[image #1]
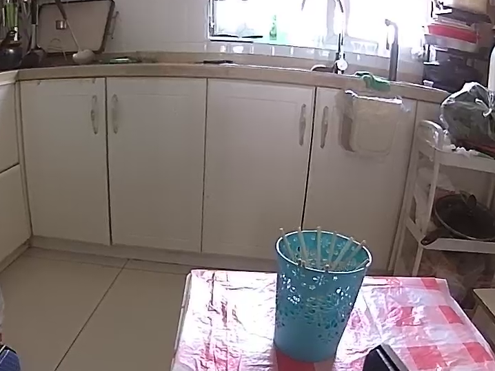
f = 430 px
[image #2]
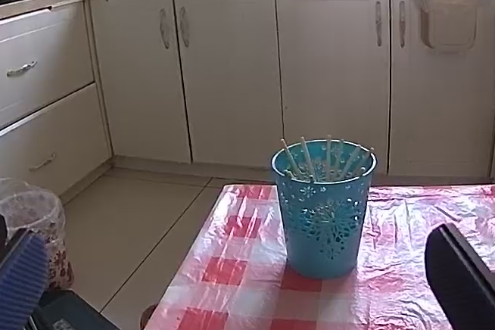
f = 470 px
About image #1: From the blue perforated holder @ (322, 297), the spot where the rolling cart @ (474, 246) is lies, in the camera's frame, 78.8 centimetres to the right, 3.1 centimetres up and 66.5 centimetres forward.
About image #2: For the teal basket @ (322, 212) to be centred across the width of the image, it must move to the left.
